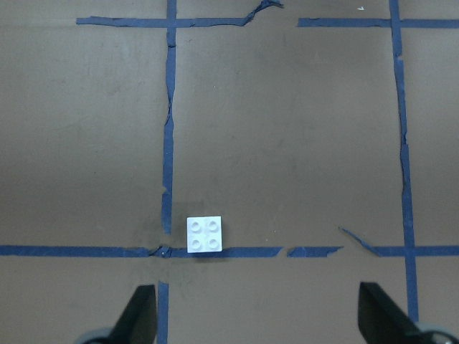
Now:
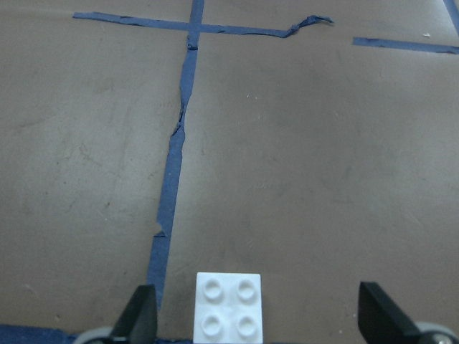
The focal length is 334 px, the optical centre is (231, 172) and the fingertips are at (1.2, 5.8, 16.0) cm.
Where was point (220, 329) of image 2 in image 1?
[200, 245]
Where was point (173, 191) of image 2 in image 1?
[170, 165]
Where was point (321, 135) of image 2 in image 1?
[266, 115]
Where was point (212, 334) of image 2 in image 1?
[196, 248]
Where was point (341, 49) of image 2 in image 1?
[288, 32]
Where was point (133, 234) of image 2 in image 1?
[149, 195]
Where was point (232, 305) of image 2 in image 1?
[206, 233]
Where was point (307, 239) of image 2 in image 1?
[251, 189]
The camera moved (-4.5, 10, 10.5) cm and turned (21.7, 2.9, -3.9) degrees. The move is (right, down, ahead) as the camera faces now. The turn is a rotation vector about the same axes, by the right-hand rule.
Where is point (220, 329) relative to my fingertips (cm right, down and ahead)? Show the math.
Match in image 1: (200, 245)
Lens distortion: small
Corrected for the turn = (200, 245) rotated by (-21.7, -2.9, 3.9) degrees = (165, 395)
Parallax in y = 395 - 329 = 66 px
Pixels from centre = 395 - 172 = 223 px
Depth = (focal length · move down - pixels from centre · move ahead) / parallax = (334 · 10 - 223 · 10.5) / 66 = (3340 - 2341.5) / 66 = 998.5 / 66 = 15.1 cm
Right of the camera = (x - centre x) · depth / focal length = (220 - 231) · 15.1 / 334 = -0.5 cm
Down from the camera = (y - centre y) · depth / focal length = (329 - 172) · 15.1 / 334 = 7.1 cm
From the fingertips = (right, down, depth) - fingertips = (-0.5, 7.1, 15.1) - (1.2, 5.8, 16.0) = (-1.7, 1.3, -0.9) cm
Would the fingertips close on that exact spot? maybe
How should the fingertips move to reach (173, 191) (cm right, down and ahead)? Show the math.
Match in image 1: (170, 165)
Lens distortion: small
Corrected for the turn = (170, 165) rotated by (-21.7, -2.9, 3.9) degrees = (144, 292)
Parallax in y = 292 - 191 = 101 px
Pixels from centre = 292 - 172 = 120 px
Depth = (focal length · move down - pixels from centre · move ahead) / parallax = (334 · 10 - 120 · 10.5) / 101 = (3340 - 1260) / 101 = 2080 / 101 = 20.6 cm
Right of the camera = (x - centre x) · depth / focal length = (173 - 231) · 20.6 / 334 = -3.6 cm
Down from the camera = (y - centre y) · depth / focal length = (191 - 172) · 20.6 / 334 = 1.2 cm
From the fingertips = (right, down, depth) - fingertips = (-3.6, 1.2, 20.6) - (1.2, 5.8, 16.0) = (-4.8, -4.6, 4.6) cm
Would the fingertips close on that exact spot? no
